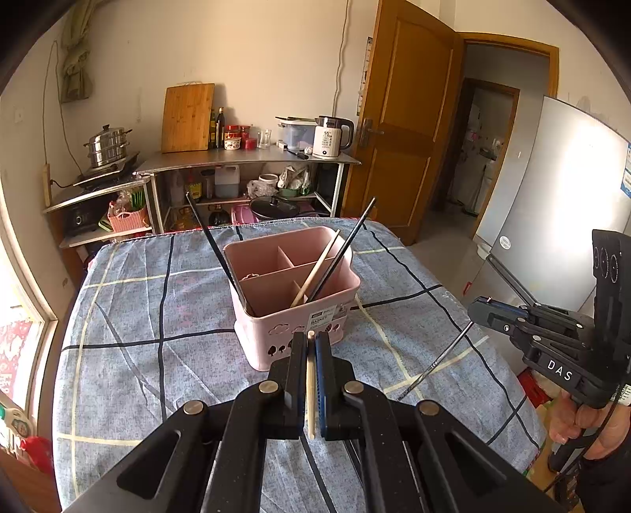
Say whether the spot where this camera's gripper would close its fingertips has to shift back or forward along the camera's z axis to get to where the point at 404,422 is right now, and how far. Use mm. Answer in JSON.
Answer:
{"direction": "back", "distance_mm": 64}

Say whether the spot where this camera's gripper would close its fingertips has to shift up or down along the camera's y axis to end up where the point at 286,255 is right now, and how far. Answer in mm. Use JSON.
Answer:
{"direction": "up", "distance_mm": 62}

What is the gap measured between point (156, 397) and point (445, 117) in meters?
2.047

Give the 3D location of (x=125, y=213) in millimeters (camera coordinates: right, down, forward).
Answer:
(-951, -318, 931)

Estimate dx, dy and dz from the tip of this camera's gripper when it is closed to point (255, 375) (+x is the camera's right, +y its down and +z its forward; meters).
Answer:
(-0.074, 0.094, 0.161)

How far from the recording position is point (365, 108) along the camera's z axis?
113.4cm

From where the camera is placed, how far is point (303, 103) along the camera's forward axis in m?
1.310

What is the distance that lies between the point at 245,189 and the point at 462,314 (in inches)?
57.01

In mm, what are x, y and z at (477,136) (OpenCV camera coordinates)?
(2436, -2057, 2510)

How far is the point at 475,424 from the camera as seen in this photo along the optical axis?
0.246 meters

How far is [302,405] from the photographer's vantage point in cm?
7.7

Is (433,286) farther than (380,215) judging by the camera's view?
No

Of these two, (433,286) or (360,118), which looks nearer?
(433,286)

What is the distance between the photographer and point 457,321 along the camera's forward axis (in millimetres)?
405

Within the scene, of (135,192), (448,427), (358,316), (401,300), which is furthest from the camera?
(135,192)

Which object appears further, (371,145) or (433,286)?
(371,145)

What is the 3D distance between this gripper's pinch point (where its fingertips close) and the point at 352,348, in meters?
0.233

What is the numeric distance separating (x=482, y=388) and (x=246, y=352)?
38.0 cm

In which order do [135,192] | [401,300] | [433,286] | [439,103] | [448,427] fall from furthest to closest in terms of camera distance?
1. [439,103]
2. [135,192]
3. [433,286]
4. [401,300]
5. [448,427]

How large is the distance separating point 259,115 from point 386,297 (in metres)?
1.436

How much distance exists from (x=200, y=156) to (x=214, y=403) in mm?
1272

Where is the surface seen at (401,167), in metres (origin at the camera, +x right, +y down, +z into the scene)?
(0.616, -0.757, 1.484)

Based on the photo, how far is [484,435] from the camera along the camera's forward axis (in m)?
0.228

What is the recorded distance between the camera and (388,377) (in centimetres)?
31.1

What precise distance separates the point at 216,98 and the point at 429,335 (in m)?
1.605

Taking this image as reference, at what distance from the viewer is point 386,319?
1.298 feet

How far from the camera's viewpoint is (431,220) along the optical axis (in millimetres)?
2631
